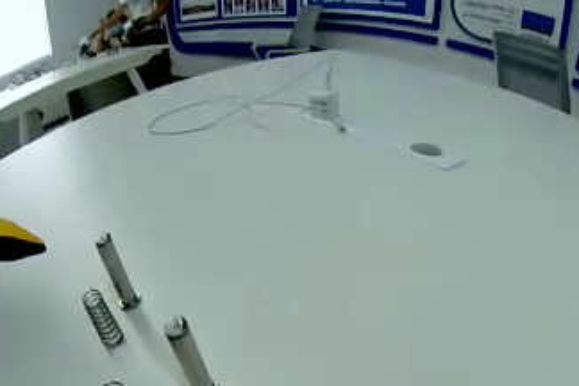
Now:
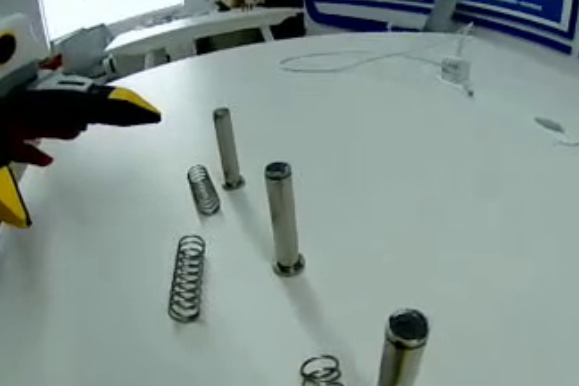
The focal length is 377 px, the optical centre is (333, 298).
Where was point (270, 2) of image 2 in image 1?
[136, 41]
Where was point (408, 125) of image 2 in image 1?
[286, 188]
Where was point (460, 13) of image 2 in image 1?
[323, 22]
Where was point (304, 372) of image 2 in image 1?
out of view
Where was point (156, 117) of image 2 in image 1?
[41, 247]
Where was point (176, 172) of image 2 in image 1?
[72, 294]
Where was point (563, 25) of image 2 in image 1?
[428, 18]
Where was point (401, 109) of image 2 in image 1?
[276, 168]
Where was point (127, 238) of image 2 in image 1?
[48, 382]
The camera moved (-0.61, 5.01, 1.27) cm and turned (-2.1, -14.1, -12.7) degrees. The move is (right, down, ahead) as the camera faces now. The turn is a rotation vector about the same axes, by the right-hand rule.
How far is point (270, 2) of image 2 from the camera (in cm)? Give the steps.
In image 1: (136, 41)
Lens distortion: too large to triangulate
Depth by eye ≈ 205.7 cm
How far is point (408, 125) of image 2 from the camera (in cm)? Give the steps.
In image 1: (286, 188)
Lens distortion: too large to triangulate
Depth by eye ≈ 33.2 cm
